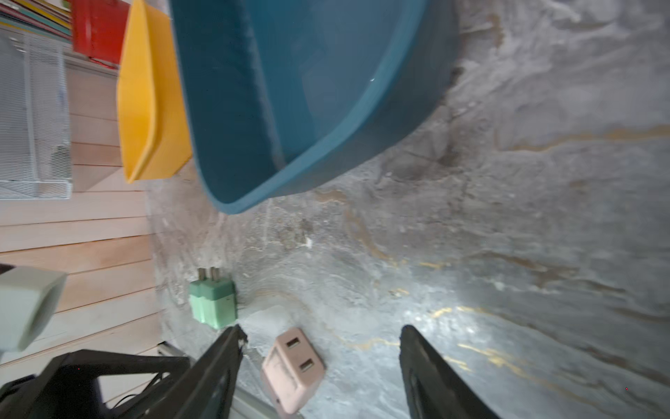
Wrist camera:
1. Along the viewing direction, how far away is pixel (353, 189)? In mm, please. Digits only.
155
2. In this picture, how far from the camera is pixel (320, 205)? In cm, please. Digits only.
17.7
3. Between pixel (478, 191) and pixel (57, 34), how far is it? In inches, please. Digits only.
22.4
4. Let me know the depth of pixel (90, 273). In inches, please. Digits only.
21.9
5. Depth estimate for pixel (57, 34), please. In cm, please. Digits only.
34.4
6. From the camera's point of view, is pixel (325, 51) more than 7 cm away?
Yes
